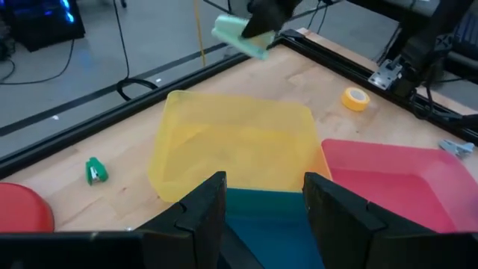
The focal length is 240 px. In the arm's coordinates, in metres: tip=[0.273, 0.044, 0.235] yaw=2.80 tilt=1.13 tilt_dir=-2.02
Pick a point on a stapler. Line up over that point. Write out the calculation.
Stapler: at (239, 36)
Going straight down, the gripper lands: below the picture
Gap right in the picture: about 0.009 m
Gap up in the picture: about 0.389 m
Picture right, in the arm's axes = (cos(yaw), sin(yaw)) = (cos(2.80), sin(2.80)) = (-0.942, 0.335)
Picture up, in the arm's axes = (-sin(yaw), cos(yaw)) = (-0.335, -0.942)
Move = gap right * picture right + gap up * picture up = 0.009 * (-0.942, 0.335) + 0.389 * (-0.335, -0.942) = (-0.139, -0.363) m
New position = tip + move = (0.273, 0.044) + (-0.139, -0.363) = (0.134, -0.319) m
Distance to move = sqrt((-0.139)^2 + (-0.363)^2) = 0.389 m
Already lined up (within 0.02 m)? 0.389 >= 0.02, so no
